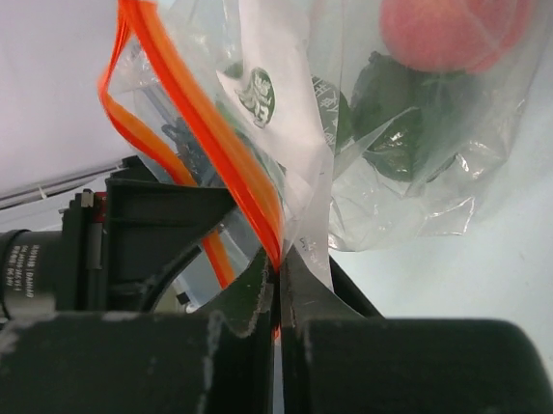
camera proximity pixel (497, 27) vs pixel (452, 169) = pixel (497, 27)
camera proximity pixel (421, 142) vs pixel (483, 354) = pixel (483, 354)
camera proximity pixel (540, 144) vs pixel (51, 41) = pixel (540, 144)
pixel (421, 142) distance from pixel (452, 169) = 32 millimeters
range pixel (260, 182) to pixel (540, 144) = 187 millimeters
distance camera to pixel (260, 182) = 126 millimeters
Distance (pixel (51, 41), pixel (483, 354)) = 765 millimeters
